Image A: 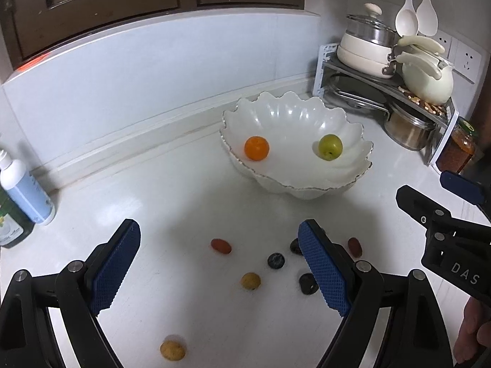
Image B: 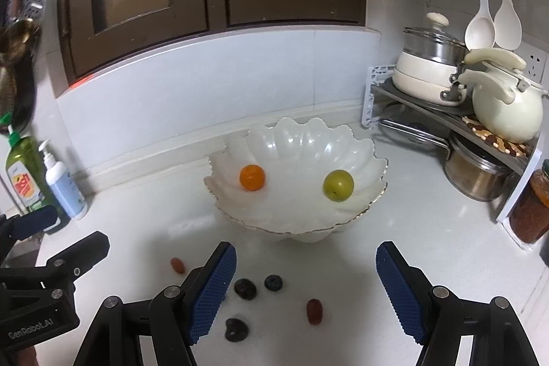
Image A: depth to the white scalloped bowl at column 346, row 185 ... 10.4 inches
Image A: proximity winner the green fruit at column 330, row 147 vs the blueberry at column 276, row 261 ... The blueberry
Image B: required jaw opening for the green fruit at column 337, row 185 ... 2.0 inches
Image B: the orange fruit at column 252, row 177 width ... 1.7 inches
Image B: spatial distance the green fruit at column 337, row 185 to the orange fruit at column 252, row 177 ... 5.4 inches
